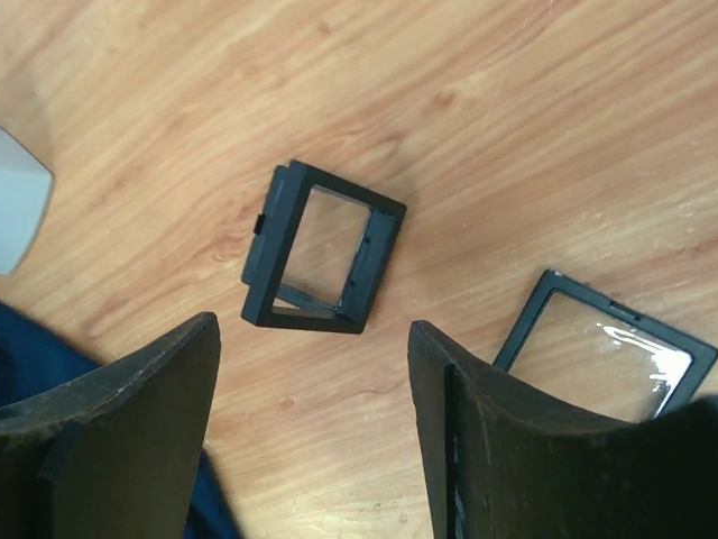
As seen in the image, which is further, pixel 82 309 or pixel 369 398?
pixel 82 309

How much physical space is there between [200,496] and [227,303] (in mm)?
116

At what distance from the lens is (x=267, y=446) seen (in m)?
0.274

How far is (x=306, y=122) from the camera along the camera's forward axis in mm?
270

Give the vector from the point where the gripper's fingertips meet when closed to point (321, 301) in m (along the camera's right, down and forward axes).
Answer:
(-0.006, 0.000, 0.112)

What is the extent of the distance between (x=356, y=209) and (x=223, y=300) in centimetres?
10.0

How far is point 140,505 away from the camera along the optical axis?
86mm

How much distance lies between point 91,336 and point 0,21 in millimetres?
282

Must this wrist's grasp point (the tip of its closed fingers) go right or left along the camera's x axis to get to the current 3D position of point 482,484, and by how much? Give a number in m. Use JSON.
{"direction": "right", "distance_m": 0.033}

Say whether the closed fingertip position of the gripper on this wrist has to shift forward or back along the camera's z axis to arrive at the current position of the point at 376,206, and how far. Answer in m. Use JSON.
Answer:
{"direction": "forward", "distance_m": 0.074}

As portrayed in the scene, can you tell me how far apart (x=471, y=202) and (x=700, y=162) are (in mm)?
91

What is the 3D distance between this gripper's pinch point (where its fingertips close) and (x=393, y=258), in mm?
107

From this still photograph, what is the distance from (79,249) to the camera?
1.106 feet

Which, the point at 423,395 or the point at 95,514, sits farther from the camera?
the point at 423,395

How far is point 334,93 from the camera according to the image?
264 mm

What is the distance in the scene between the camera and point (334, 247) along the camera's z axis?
26.1cm

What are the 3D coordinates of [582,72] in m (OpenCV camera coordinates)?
(0.099, -0.088, 0.218)

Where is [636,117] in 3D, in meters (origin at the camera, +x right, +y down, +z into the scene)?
(0.118, -0.065, 0.210)

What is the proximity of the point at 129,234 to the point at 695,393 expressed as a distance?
0.323 meters

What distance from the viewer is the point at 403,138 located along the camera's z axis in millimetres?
248

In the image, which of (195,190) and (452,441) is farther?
(195,190)

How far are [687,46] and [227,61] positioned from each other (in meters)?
0.236

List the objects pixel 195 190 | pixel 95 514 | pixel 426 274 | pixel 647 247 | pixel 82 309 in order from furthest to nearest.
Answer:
pixel 82 309 → pixel 195 190 → pixel 426 274 → pixel 647 247 → pixel 95 514

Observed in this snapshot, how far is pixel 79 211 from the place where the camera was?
33.8 centimetres

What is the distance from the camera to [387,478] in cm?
24.7

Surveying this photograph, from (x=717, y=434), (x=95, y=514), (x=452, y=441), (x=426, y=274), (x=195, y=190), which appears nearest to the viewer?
(x=717, y=434)

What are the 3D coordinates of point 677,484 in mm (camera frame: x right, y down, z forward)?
(24, 16, 38)
